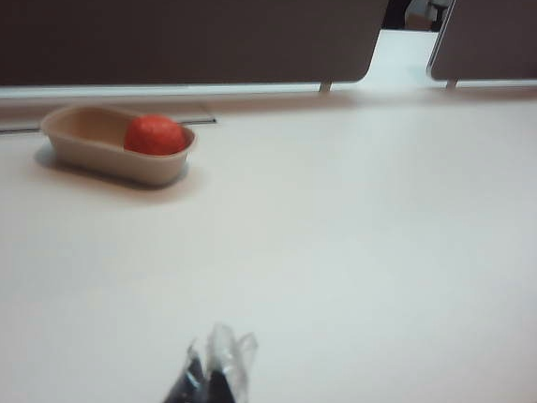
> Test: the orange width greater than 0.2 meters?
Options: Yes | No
No
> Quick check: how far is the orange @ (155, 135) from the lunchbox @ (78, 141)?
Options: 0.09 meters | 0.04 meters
0.09 meters
